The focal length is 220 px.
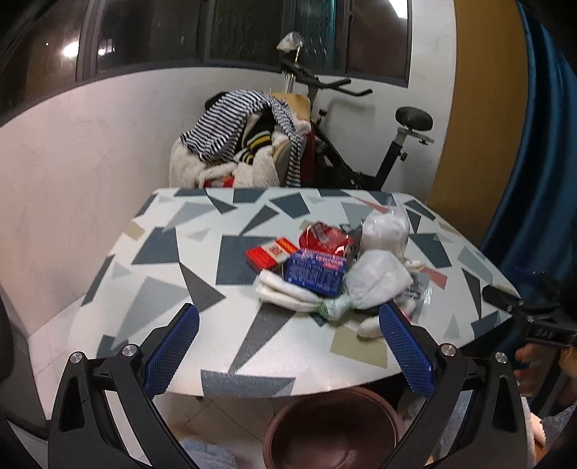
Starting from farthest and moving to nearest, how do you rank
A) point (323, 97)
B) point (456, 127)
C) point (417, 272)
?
1. point (323, 97)
2. point (456, 127)
3. point (417, 272)

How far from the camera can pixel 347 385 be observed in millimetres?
234

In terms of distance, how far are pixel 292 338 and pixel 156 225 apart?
420 mm

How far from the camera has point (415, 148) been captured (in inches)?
43.66

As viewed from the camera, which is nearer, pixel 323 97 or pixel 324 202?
pixel 324 202

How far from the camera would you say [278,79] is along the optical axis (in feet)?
4.369

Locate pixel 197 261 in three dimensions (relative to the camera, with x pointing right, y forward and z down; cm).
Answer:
(-17.1, 39.7, 4.1)

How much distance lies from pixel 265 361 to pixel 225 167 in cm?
82.2

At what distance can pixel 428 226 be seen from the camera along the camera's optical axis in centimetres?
56.5

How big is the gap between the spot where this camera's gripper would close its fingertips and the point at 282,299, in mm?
184

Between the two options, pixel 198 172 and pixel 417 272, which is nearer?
pixel 417 272

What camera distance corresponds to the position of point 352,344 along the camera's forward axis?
279 millimetres

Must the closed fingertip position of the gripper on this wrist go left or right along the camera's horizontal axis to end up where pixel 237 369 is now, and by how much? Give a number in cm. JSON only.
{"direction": "left", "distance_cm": 6.2}

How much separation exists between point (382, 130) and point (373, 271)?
4.106ft

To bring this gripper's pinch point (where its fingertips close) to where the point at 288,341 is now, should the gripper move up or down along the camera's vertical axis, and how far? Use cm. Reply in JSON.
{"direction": "down", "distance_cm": 10.4}

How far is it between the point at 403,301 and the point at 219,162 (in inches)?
35.53

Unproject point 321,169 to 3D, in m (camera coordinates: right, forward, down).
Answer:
(0.212, 1.290, -0.426)

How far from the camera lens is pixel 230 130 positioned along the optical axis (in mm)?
847

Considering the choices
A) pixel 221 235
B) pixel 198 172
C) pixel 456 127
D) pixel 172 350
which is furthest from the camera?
pixel 198 172

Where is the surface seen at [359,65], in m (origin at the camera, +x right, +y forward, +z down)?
(0.504, 1.131, -1.221)

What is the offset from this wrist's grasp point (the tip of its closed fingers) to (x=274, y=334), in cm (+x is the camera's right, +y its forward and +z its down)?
(-1.7, 16.0, 9.7)

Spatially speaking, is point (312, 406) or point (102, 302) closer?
point (102, 302)

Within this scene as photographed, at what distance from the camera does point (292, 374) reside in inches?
9.56

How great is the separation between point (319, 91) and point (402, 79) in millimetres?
602

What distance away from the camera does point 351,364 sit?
254 mm

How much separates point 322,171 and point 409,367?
1.319 m

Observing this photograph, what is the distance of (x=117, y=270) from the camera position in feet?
1.143
